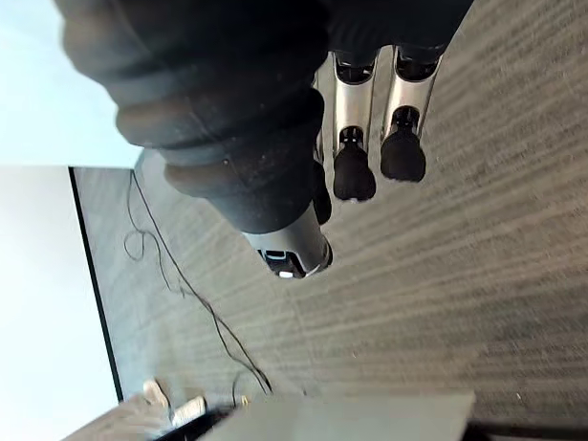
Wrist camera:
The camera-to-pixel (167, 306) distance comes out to 1.392 m.
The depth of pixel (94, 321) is 2.205 m.
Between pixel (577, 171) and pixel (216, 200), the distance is 0.552 m.
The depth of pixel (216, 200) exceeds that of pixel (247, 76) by 0.023 m.
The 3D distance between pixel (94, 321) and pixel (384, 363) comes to 2.408 m.
